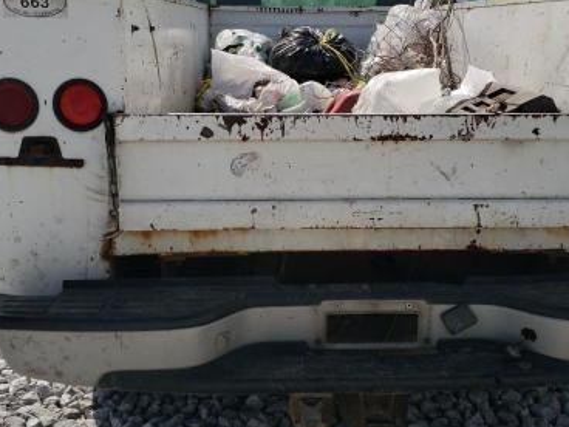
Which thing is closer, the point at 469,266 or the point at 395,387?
the point at 395,387

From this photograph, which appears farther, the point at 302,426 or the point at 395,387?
the point at 302,426

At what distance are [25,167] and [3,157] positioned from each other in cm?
7

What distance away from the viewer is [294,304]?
220 centimetres

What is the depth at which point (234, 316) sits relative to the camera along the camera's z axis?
2194 millimetres

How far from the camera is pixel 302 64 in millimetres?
3971

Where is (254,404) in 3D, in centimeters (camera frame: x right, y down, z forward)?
(-12, 77, 311)

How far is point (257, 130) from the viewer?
219 cm

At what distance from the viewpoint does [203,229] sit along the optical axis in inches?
89.2

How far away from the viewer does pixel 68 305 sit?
2.19 meters

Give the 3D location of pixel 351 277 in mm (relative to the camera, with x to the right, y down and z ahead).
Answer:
(231, 218, 2580)

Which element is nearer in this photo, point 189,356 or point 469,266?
point 189,356

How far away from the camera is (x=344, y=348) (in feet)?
7.47

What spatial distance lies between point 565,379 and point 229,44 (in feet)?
8.43

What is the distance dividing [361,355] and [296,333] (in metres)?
0.20

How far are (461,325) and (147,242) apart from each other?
38.2 inches

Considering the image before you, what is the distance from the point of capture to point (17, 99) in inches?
87.9

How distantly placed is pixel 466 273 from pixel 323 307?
607 millimetres

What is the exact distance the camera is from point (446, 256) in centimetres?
256

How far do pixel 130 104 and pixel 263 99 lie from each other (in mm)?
898

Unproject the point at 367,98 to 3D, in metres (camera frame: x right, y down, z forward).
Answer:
(0.32, -0.44, 2.83)
